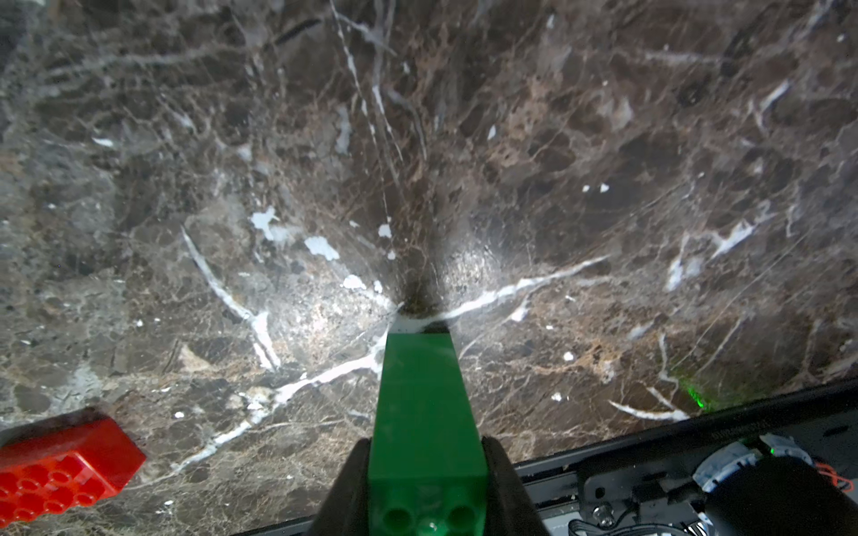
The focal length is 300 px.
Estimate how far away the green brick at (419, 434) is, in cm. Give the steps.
Physical span: about 3.0 cm
Endpoints: (373, 434), (478, 434)
Apparent span = 478 - 373 = 105 px
Depth = focal length * physical span / apparent span = 300 * 3.0 / 105 = 8.6 cm
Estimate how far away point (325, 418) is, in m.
0.166
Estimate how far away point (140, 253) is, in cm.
12.5
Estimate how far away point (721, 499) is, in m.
0.185
